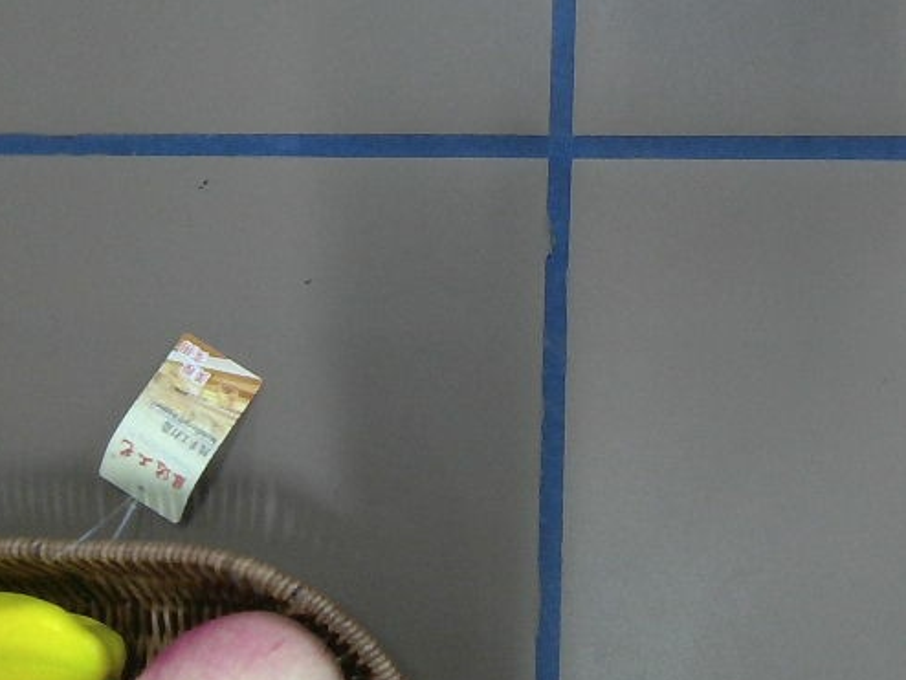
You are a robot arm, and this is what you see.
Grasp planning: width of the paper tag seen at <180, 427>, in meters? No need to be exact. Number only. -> 0.04
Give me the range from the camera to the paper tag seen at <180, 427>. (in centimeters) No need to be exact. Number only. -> 36
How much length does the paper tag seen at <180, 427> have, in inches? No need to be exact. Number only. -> 3
